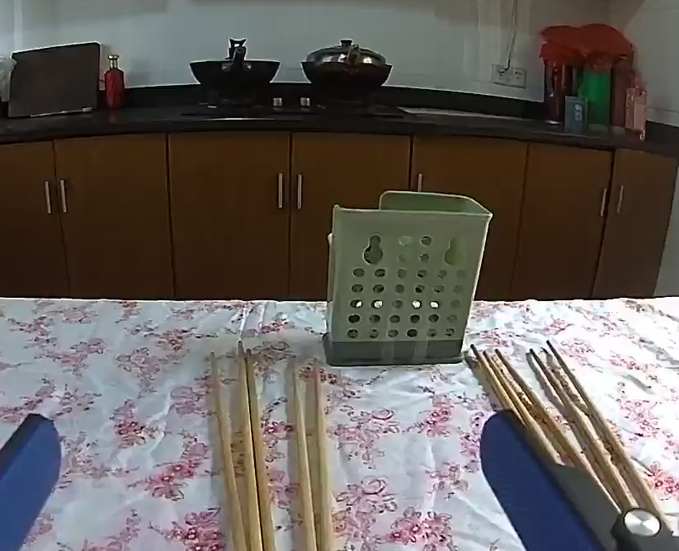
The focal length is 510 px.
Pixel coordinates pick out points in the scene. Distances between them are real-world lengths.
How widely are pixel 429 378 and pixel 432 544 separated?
0.186 m

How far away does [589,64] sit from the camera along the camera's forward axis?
1.825 m

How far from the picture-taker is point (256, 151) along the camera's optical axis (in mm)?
1474

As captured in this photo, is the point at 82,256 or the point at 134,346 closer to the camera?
the point at 134,346

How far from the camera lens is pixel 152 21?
1.765 m

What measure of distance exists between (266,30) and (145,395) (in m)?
1.832

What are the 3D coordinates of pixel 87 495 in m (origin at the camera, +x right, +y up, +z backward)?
(-0.152, -0.137, -0.263)

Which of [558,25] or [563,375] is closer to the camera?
[563,375]

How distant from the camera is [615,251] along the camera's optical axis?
5.772ft

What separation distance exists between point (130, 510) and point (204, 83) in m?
1.600

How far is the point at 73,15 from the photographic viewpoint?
5.588 ft

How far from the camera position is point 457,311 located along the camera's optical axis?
1.446ft

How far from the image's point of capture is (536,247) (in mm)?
1712

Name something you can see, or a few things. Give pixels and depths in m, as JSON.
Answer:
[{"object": "green holder", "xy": [400, 277], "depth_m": 0.419}, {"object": "counter", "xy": [146, 120], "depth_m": 1.423}]

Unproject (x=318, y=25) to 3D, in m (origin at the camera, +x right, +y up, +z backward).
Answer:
(-0.063, 1.008, -1.870)

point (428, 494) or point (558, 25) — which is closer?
point (428, 494)

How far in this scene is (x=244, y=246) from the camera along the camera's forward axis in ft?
5.166

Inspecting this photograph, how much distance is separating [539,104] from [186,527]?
2273 millimetres
